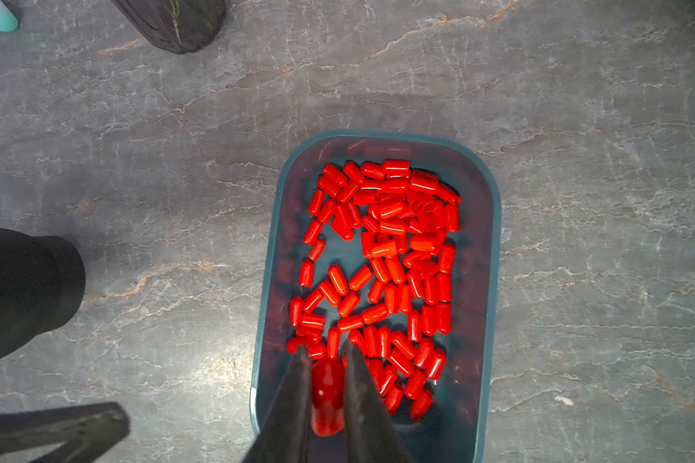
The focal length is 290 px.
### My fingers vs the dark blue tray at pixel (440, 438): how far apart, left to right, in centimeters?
Right by 9.3 cm

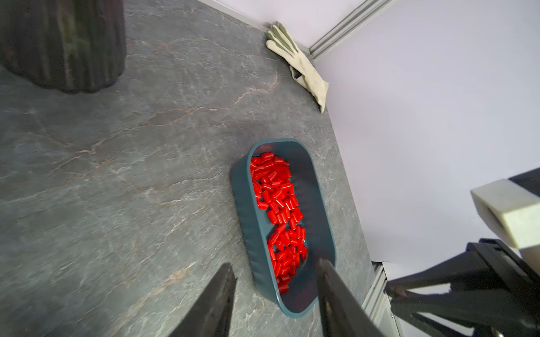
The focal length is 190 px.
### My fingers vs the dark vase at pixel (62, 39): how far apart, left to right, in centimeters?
Left by 17.5 cm

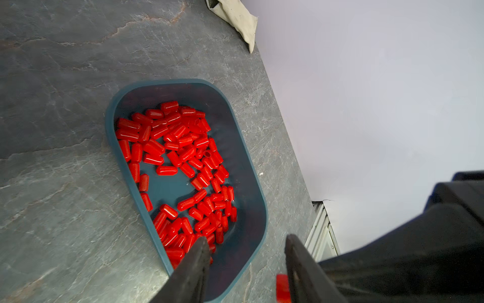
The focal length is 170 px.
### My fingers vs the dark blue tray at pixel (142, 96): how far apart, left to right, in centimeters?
Left by 11.6 cm

